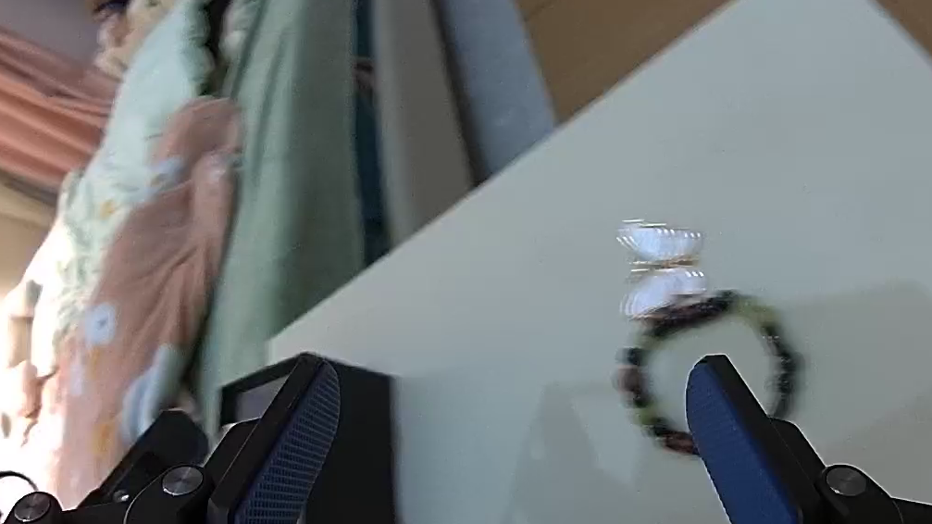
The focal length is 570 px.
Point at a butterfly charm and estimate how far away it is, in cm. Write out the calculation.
Pixel: (666, 271)
Endpoints: (661, 224), (665, 307)
Span in pixels = √((665 − 661)² + (307 − 224)²) = 83 px
True span ≈ 3.3 cm
Depth = focal length × true span / span in pixels = 570 × 3.3 / 83 = 22.7 cm
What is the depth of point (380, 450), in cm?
27.0
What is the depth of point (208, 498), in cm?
6.9
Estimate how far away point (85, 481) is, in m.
0.43
